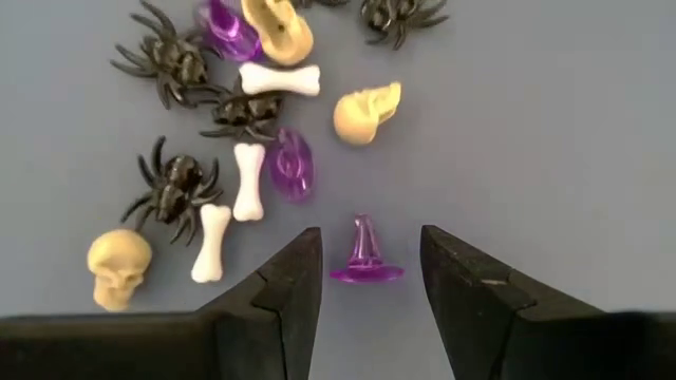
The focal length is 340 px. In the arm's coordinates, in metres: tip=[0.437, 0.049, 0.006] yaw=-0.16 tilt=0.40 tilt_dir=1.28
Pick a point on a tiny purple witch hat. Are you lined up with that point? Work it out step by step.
Tiny purple witch hat: at (364, 270)
Spot straight below the gripper: (368, 248)
Gap right in the picture ≈ -0.002 m
Gap up in the picture ≈ -0.007 m
Picture right, in the arm's axes = (cos(yaw), sin(yaw)) = (cos(-0.16), sin(-0.16)) = (0.987, -0.159)
Picture up, in the arm's axes = (-sin(yaw), cos(yaw)) = (0.159, 0.987)
Move = gap right × picture right + gap up × picture up = -0.002 × (0.987, -0.159) + (-0.007) × (0.159, 0.987) = (-0.003, -0.007) m
New position = tip + move = (0.437, 0.049) + (-0.003, -0.007) = (0.434, 0.042) m
Distance to move = √((-0.003)² + (-0.007)²) = 0.008 m
Lined up (within 0.02 m)? 0.008 < 0.02, so yes
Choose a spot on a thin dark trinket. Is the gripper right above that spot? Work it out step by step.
Thin dark trinket: at (180, 193)
Spot straight below the gripper: (368, 248)
Gap right in the picture ≈ -0.060 m
Gap up in the picture ≈ 0.018 m
Picture right, in the arm's axes = (cos(yaw), sin(yaw)) = (cos(-0.16), sin(-0.16)) = (0.987, -0.159)
Picture up, in the arm's axes = (-sin(yaw), cos(yaw)) = (0.159, 0.987)
Move = gap right × picture right + gap up × picture up = -0.060 × (0.987, -0.159) + 0.018 × (0.159, 0.987) = (-0.056, 0.027) m
New position = tip + move = (0.437, 0.049) + (-0.056, 0.027) = (0.381, 0.076) m
Distance to move = √((-0.056)² + 0.027²) = 0.062 m
Lined up (within 0.02 m)? 0.062 ≥ 0.02, so no
